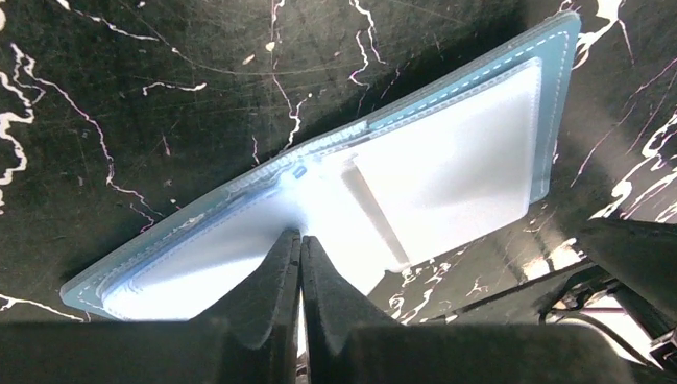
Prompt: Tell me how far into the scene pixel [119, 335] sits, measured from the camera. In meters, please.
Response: 0.032 meters

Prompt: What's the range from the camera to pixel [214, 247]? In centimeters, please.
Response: 13.3 centimeters

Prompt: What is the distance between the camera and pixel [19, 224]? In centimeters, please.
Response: 10.2 centimeters

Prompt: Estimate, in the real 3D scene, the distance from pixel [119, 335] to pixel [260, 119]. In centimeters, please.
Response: 8.3 centimeters

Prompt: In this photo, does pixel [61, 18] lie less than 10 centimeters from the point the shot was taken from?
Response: yes

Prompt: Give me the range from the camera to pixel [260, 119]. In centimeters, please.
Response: 11.0 centimeters

